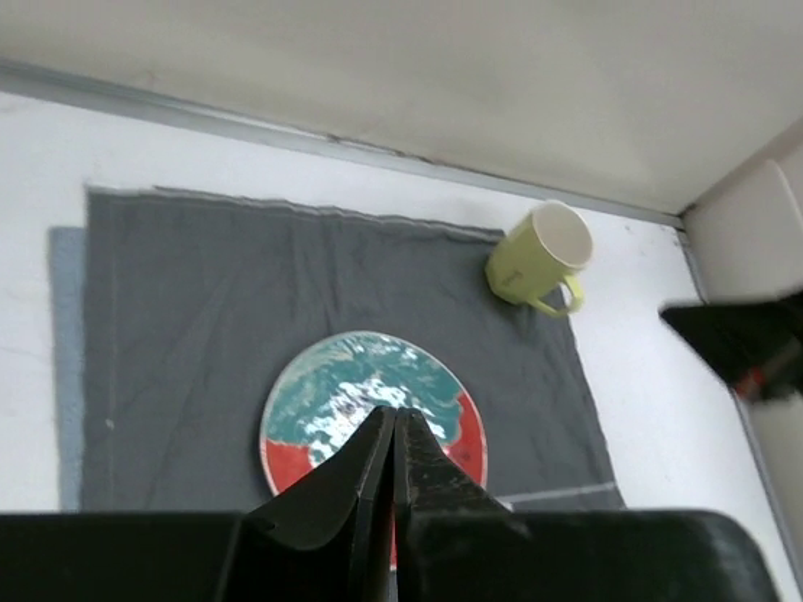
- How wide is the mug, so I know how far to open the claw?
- 9.5 cm
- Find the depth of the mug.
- 58.5 cm
